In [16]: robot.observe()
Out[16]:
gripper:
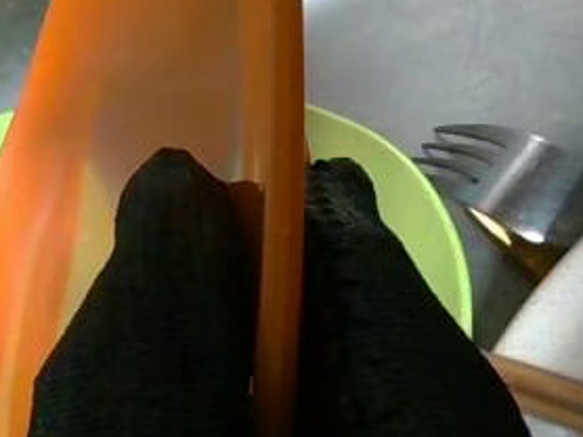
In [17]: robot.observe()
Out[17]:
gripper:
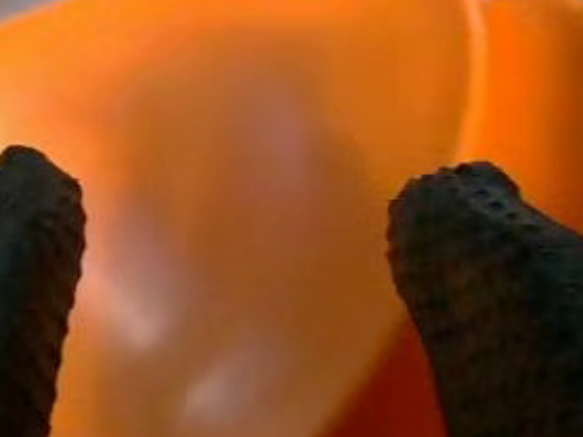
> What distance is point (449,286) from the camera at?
I'd say 91 millimeters.
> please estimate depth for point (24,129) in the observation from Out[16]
Close to 230 millimeters.
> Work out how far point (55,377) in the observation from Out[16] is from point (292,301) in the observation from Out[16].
~20 millimeters
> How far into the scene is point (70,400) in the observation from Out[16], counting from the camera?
Roughly 63 millimeters.
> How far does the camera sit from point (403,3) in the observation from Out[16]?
It's about 263 millimeters away.
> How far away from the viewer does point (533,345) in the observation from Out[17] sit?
Approximately 75 millimeters.
